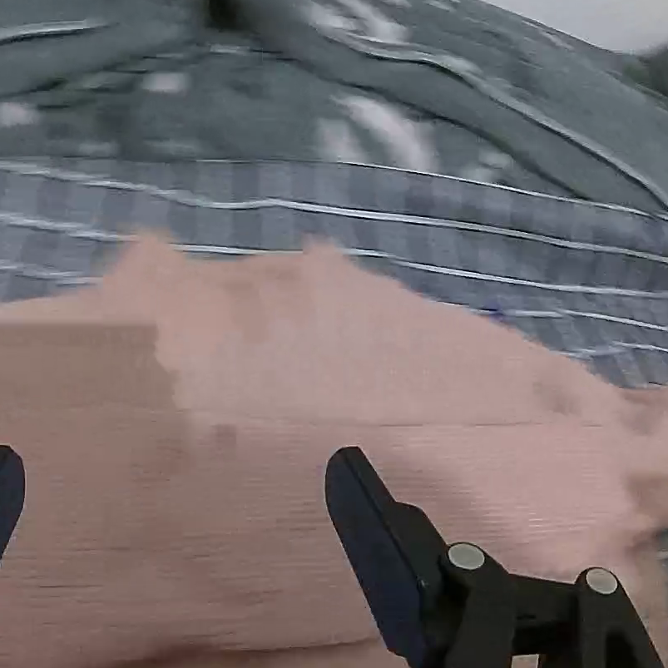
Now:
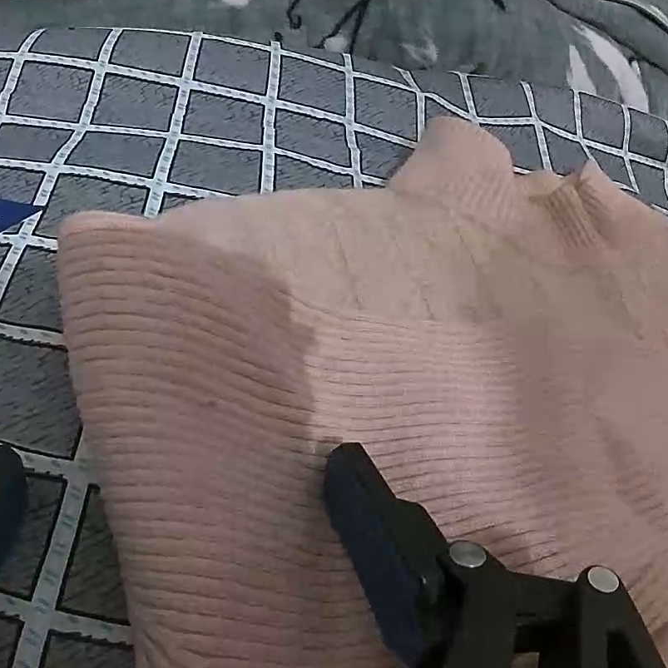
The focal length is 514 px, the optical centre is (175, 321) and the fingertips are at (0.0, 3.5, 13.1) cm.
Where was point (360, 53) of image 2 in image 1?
[116, 154]
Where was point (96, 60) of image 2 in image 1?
out of view
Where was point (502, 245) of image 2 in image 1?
[162, 337]
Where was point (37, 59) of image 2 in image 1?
out of view
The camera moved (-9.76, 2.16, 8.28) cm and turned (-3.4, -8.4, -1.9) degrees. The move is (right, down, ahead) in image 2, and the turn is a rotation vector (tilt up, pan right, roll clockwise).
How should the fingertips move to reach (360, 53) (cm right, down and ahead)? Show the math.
Match in image 1: (116, 154)
Lens distortion: too large to triangulate
Depth by eye: about 26.6 cm
Right of the camera: about 11.2 cm
Down from the camera: about -16.2 cm
From the fingertips = (right, down, depth) - fingertips = (11.2, -16.2, 26.6) - (0.0, 3.5, 13.1) = (11.2, -19.7, 13.5) cm
If I closed now, would that point be between the fingertips? no
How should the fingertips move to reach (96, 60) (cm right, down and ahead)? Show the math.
Match in image 1: out of view, so can't triangulate
Depth by eye: about 23.3 cm
Right of the camera: about -4.0 cm
Down from the camera: about -13.2 cm
From the fingertips = (right, down, depth) - fingertips = (-4.0, -13.2, 23.3) - (0.0, 3.5, 13.1) = (-4.0, -16.7, 10.2) cm
If I closed now, would that point be between the fingertips? no
